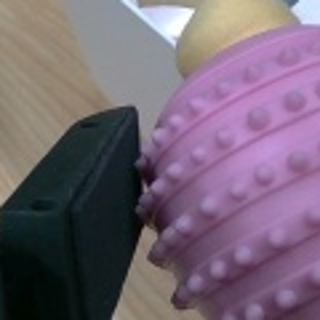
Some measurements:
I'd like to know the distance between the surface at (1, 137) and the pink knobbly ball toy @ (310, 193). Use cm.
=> 32.1 cm.
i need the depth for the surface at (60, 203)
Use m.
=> 0.075 m.
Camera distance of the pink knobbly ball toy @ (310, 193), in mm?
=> 77 mm.
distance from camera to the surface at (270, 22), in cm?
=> 9.8 cm.
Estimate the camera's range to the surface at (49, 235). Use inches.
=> 2.9 in.
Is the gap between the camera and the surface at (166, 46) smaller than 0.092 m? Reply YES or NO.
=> NO.
